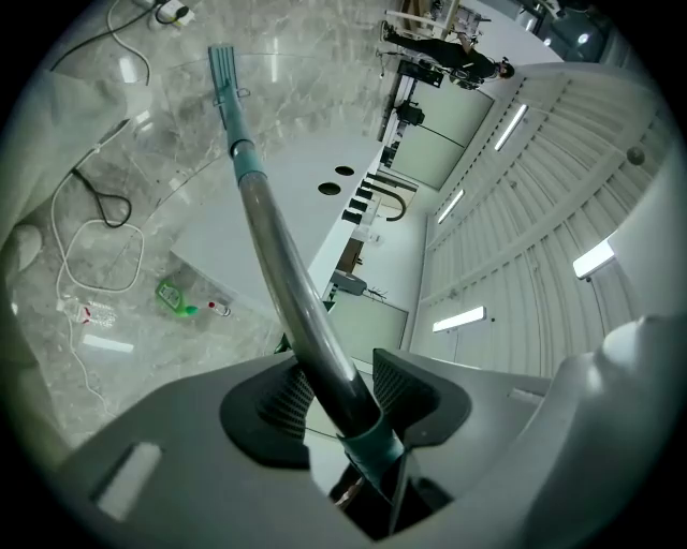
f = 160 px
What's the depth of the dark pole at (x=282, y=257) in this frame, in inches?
The dark pole at (x=282, y=257) appears at a camera distance of 3.9 inches.
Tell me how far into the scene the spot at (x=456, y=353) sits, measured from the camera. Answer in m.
The range from the camera to the spot at (x=456, y=353) is 2.354 metres.
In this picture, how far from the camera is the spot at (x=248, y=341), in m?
Seen from the camera, the spot at (x=248, y=341) lies at a depth of 1.551 metres.
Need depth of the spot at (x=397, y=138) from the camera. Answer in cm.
Seen from the camera, the spot at (x=397, y=138) lies at a depth of 411.0 centimetres.
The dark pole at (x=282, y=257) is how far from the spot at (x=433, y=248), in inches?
The distance from the spot at (x=433, y=248) to the dark pole at (x=282, y=257) is 217.5 inches.
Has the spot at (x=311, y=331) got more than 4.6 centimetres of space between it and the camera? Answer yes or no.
yes
